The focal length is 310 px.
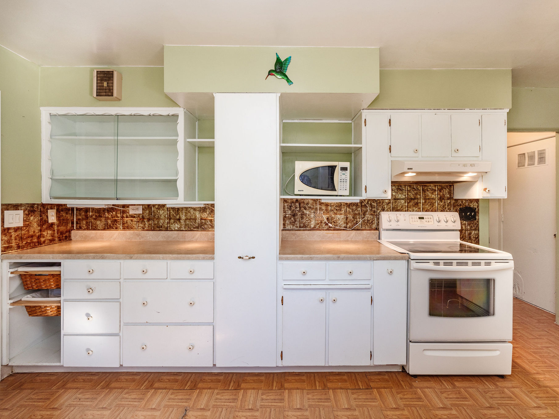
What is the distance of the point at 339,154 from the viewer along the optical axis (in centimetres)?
291

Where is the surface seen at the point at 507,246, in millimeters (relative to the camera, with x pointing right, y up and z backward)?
(3015, -484, -3993)

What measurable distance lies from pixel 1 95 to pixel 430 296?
3374 mm

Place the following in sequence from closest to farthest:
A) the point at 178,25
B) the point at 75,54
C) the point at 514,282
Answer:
the point at 178,25, the point at 75,54, the point at 514,282

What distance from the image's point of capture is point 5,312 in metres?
2.33

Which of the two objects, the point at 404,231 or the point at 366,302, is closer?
the point at 366,302

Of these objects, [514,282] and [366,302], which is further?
[514,282]

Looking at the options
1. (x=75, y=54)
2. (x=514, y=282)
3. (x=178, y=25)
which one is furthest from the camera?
(x=514, y=282)

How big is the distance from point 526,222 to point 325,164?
2865mm

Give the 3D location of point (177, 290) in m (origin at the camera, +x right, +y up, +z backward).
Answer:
(-0.74, -0.58, -2.30)

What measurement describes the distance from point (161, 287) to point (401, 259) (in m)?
1.75

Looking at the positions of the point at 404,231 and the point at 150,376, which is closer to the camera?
the point at 150,376

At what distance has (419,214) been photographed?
2.86 meters

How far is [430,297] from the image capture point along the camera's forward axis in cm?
219

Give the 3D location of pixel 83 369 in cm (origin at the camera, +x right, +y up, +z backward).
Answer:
(-145, -119, -239)

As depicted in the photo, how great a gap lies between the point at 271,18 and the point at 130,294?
210 centimetres

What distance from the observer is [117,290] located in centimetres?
231

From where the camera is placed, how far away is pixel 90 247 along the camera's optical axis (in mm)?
2560

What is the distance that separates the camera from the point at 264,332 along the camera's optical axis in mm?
2269

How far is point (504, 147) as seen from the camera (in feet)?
8.29

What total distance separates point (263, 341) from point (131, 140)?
6.29 ft

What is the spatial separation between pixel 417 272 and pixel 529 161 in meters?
2.67

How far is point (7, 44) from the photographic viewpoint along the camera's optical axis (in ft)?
7.63
